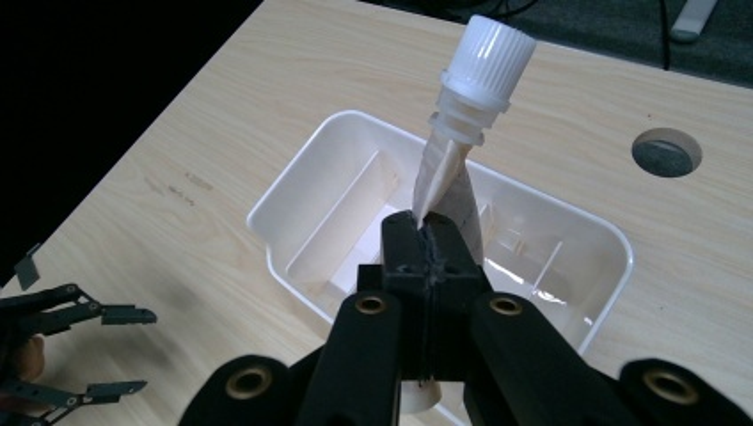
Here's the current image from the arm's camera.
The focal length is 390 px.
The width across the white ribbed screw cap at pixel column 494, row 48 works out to 1.6 centimetres.
